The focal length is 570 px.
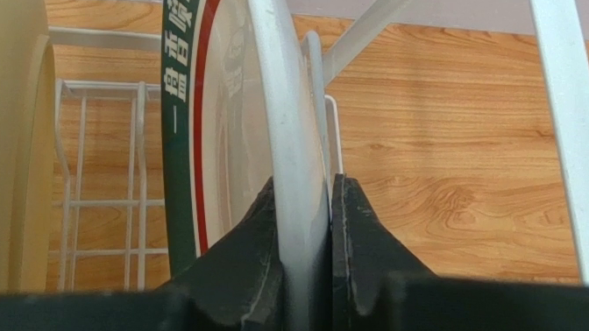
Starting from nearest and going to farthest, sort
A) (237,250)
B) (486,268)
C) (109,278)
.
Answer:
(237,250) → (109,278) → (486,268)

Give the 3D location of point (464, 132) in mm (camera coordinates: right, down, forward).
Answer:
(130, -25, 425)

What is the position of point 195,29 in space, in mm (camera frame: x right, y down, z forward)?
(-36, -49, 201)

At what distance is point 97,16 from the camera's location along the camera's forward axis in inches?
14.60

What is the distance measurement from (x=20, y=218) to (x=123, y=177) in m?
0.204

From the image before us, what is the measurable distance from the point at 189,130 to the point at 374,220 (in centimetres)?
12.9

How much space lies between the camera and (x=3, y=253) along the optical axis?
0.129 meters

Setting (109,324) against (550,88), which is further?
(550,88)

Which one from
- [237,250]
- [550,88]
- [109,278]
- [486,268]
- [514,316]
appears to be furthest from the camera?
[486,268]

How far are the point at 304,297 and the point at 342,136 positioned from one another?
12.16 inches

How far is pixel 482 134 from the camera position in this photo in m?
0.428

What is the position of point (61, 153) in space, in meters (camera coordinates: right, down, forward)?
(-0.131, -0.007, 0.323)

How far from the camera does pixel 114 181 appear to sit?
1.101ft

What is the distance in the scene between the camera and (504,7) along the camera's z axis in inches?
16.67

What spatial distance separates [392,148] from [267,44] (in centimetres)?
31.4

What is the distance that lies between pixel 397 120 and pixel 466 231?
0.306ft

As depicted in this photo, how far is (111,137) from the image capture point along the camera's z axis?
341mm

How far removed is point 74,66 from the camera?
353 millimetres

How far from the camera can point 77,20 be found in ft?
1.200

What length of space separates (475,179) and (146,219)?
0.772ft

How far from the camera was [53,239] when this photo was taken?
318 millimetres

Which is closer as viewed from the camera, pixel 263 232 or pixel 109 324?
pixel 109 324

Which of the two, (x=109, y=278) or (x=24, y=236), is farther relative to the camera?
(x=109, y=278)
